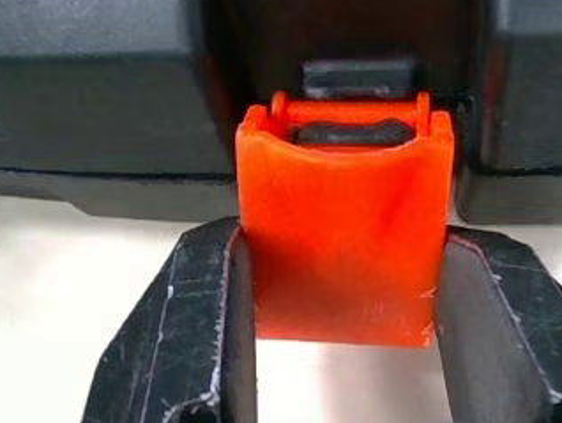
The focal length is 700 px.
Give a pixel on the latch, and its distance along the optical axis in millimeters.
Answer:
(341, 229), 99 millimeters

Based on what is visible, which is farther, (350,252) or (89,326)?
(89,326)

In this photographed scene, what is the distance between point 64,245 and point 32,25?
0.061 m

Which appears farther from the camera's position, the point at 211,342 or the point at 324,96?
the point at 324,96

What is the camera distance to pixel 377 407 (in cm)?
11.4

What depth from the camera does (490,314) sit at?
80 millimetres

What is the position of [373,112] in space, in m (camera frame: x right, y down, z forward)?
(0.013, -0.014, 0.099)

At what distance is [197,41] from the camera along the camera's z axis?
88mm

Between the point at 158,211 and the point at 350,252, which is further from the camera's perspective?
the point at 158,211

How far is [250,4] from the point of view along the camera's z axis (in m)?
0.093

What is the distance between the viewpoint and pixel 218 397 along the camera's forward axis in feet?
0.208

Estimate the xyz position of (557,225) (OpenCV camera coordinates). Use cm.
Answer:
(4.8, 0.2, 12.0)

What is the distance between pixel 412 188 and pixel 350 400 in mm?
41

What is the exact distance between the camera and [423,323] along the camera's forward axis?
0.109 meters

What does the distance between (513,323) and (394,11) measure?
4.2cm

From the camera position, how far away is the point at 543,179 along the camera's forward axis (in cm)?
10.3

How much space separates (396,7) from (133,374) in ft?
0.183

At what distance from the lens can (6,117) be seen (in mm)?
107
